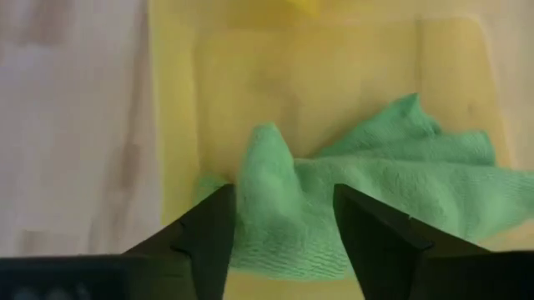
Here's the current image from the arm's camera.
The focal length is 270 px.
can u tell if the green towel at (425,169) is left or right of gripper Right.
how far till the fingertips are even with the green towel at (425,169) 5.1cm.
